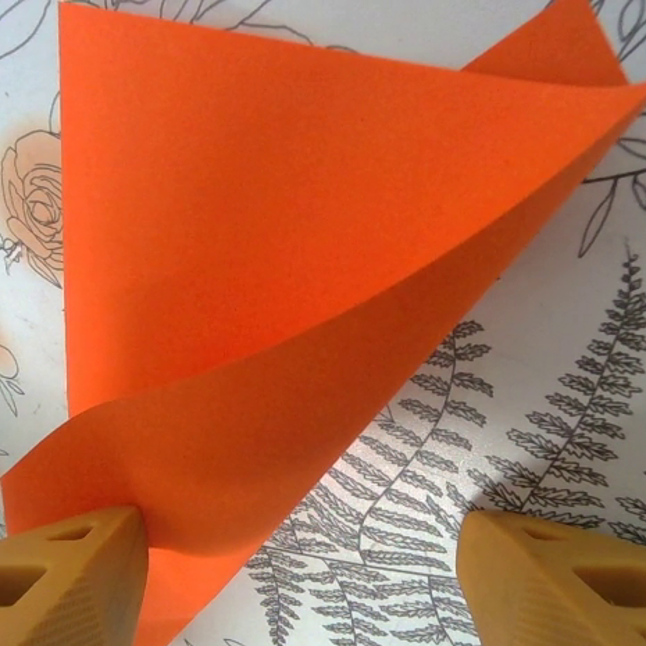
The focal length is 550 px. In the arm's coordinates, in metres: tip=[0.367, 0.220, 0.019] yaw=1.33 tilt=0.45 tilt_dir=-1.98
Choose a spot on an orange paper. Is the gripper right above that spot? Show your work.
Orange paper: pixel (292, 214)
Going straight down, the gripper lands at: (330, 501)
Gap right in the image ≈ -0.004 m
Gap up in the image ≈ 0.053 m
Image right, in the arm's axes = (cos(yaw), sin(yaw)) = (cos(1.33), sin(1.33)) = (0.238, 0.971)
Image up, in the arm's axes = (-sin(yaw), cos(yaw)) = (-0.971, 0.238)
Move = gap right × image right + gap up × image up = -0.004 × (0.238, 0.971) + 0.053 × (-0.971, 0.238) = (-0.052, 0.009) m
Target = tip + move = (0.367, 0.220) + (-0.052, 0.009) = (0.315, 0.229) m
Length of the move = √((-0.052)² + 0.009²) = 0.053 m
Lined up (within 0.02 m)? 0.053 ≥ 0.02, so no
